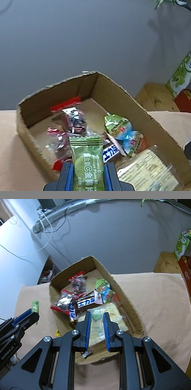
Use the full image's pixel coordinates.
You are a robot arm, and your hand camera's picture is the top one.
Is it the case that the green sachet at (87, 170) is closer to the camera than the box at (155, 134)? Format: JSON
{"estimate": true}
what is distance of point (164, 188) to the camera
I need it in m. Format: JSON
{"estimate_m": 0.23}
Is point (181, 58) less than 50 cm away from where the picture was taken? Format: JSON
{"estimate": false}
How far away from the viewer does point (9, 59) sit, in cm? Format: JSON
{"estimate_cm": 63}
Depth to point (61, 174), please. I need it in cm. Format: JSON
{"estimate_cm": 10}
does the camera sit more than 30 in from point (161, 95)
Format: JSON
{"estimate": true}
